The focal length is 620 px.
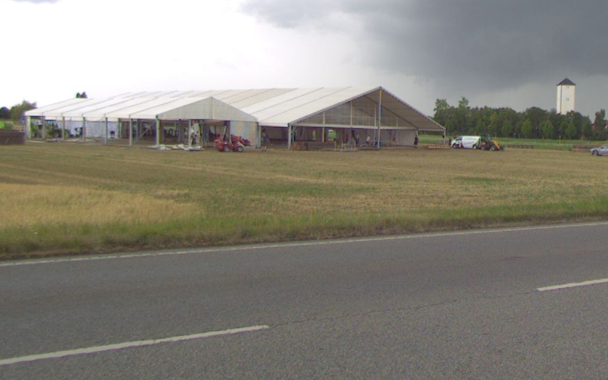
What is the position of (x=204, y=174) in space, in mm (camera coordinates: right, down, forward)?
(-4731, -780, 31504)

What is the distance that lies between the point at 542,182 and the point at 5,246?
25.3m

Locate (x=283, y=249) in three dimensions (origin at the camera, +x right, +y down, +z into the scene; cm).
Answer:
(-26, 77, 870)

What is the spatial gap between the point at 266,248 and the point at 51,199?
8.33m

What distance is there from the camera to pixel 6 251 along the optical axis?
8.60 meters

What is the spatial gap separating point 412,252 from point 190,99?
59.6 metres

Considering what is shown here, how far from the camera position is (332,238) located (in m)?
9.77

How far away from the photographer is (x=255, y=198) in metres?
20.1

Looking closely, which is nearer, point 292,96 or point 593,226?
point 593,226

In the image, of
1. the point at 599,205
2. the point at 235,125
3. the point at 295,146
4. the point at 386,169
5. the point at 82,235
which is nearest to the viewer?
the point at 82,235

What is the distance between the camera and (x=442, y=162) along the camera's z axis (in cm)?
4552

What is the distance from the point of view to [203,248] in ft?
28.9

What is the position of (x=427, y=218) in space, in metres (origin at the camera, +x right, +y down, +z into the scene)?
(2.26, 0.51, 11.29)

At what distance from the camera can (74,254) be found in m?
8.51

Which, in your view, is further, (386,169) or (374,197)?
(386,169)

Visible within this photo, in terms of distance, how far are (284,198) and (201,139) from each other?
49.4 m

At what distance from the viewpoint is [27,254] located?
8.50m

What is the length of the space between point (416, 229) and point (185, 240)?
3782 millimetres

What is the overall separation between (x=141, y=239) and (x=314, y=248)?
96.3 inches

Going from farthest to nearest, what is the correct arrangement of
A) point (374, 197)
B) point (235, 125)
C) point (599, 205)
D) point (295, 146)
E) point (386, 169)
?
point (235, 125)
point (295, 146)
point (386, 169)
point (374, 197)
point (599, 205)

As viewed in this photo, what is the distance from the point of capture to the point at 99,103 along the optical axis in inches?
2962

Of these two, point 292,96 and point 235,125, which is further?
point 292,96

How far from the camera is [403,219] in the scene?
1105 cm
